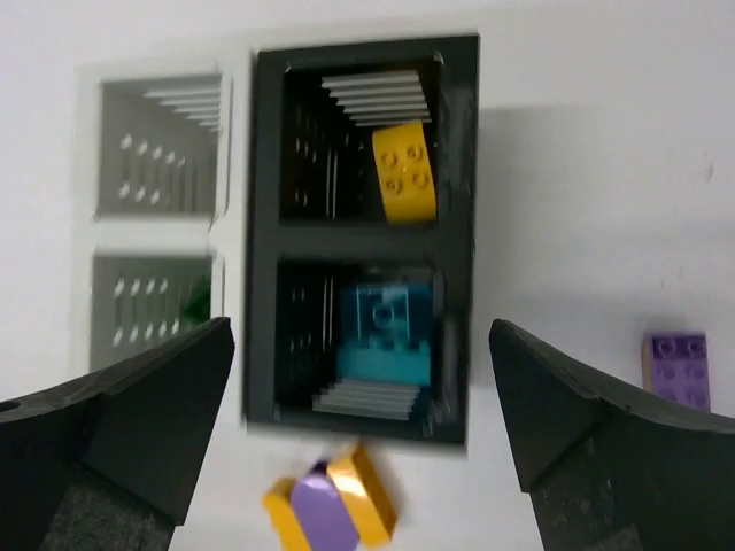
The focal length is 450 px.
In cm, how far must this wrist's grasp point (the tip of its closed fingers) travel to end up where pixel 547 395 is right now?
6.6

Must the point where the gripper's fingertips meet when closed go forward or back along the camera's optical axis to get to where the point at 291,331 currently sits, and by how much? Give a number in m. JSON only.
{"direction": "forward", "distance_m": 0.080}

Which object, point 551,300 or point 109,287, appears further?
point 551,300

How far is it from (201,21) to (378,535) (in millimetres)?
417

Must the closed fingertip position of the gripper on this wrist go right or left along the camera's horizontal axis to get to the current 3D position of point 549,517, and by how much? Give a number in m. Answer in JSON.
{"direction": "right", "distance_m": 0.044}

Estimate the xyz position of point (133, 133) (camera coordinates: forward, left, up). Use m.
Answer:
(0.263, 0.144, 0.082)

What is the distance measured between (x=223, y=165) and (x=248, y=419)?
0.125 meters

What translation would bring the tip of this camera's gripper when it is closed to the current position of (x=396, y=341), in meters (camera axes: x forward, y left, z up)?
(0.124, -0.017, -0.023)

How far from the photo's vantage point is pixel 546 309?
12.27 inches

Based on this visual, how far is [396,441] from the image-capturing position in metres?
0.203

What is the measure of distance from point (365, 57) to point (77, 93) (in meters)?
0.159

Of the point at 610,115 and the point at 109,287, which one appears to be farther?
the point at 610,115

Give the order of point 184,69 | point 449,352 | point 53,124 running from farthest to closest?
point 53,124 → point 184,69 → point 449,352

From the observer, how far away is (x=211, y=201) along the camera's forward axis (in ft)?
1.138

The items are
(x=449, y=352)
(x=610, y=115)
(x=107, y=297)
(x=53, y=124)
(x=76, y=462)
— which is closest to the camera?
(x=76, y=462)

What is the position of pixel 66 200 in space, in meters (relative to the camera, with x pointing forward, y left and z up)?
(0.395, 0.276, 0.064)

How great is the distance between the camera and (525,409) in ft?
0.377

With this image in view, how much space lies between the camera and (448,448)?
198mm

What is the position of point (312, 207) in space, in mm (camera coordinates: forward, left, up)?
(251, 36, 36)

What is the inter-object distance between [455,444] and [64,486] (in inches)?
6.21

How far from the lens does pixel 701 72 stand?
291 millimetres

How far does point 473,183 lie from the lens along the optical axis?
0.197 meters

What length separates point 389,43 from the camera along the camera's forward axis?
203mm

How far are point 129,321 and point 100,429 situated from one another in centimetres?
21.3

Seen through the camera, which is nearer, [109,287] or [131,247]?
[131,247]

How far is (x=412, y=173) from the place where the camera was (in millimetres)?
266

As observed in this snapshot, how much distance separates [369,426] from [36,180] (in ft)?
1.286
